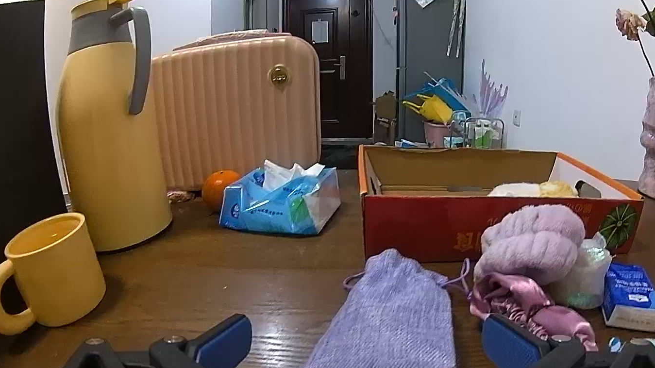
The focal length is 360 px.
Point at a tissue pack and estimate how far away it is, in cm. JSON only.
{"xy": [282, 205], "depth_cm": 40.2}
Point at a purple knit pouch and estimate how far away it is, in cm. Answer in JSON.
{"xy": [389, 326], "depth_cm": 20.4}
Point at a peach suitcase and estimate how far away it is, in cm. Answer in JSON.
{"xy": [234, 112], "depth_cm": 48.4}
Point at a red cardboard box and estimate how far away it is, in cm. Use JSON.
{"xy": [409, 219], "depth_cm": 32.9}
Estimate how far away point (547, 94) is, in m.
1.45
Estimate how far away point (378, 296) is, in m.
0.24
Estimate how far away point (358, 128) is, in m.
4.77
